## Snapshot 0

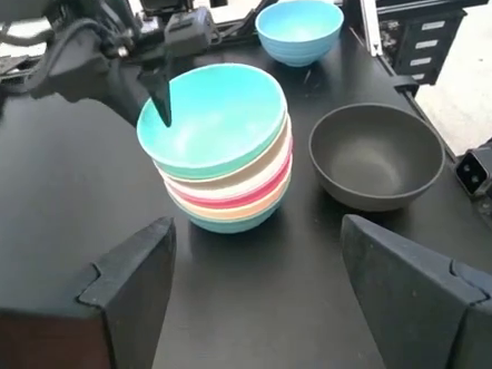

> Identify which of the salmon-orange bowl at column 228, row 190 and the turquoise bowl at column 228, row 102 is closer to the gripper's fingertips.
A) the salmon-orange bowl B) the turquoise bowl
A
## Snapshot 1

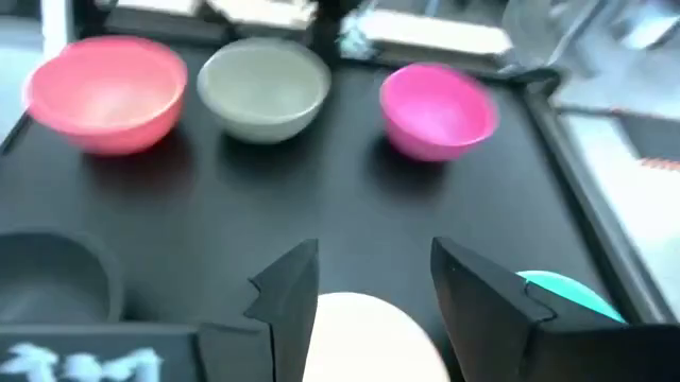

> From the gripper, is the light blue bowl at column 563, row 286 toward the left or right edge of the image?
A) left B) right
B
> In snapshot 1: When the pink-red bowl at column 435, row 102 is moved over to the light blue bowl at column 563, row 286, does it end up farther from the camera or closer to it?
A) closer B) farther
A
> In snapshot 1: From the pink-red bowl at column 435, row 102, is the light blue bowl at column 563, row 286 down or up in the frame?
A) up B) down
B
